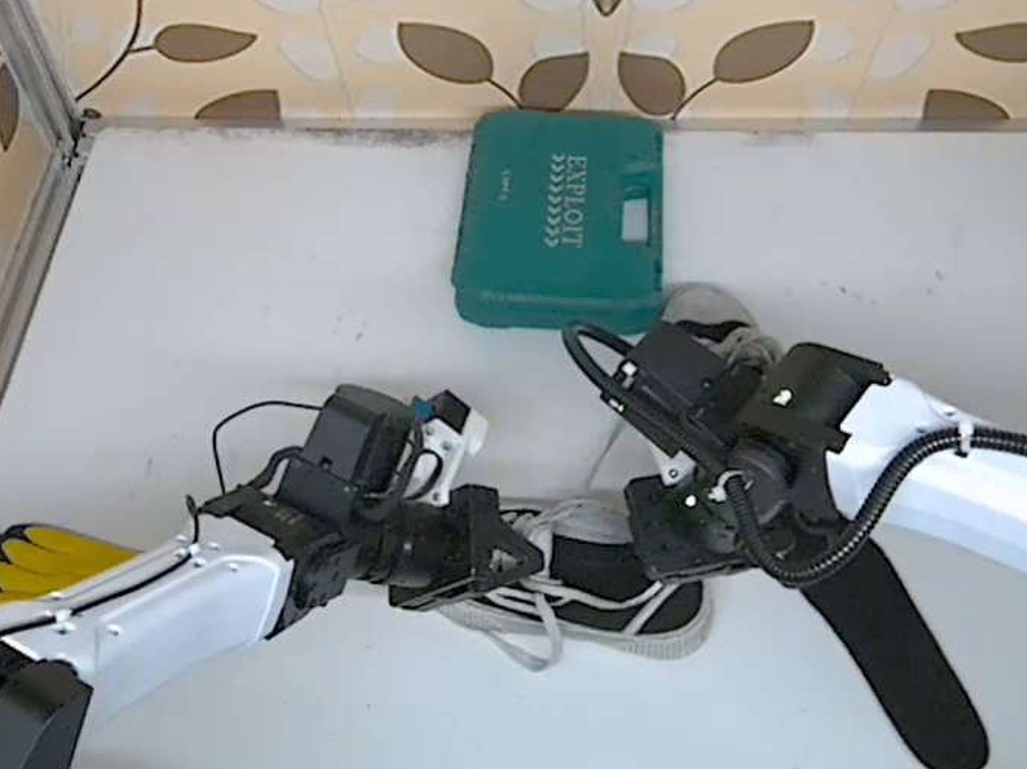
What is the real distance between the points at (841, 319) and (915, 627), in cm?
30.2
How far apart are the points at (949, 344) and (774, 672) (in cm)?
38.1
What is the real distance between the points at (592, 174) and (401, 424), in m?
0.46
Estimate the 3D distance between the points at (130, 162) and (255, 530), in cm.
68.5
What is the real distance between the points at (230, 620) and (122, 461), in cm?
43.2
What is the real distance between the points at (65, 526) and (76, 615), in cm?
46.8
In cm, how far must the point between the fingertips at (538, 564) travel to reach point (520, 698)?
10.7
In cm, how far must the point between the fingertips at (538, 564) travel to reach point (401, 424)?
19.6
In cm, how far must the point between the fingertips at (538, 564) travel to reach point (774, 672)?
20.0
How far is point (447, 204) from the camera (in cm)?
114.8
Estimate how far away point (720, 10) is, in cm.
114.6
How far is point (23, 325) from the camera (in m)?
1.08
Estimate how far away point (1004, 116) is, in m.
1.26
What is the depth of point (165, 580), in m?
0.56
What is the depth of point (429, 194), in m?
1.16
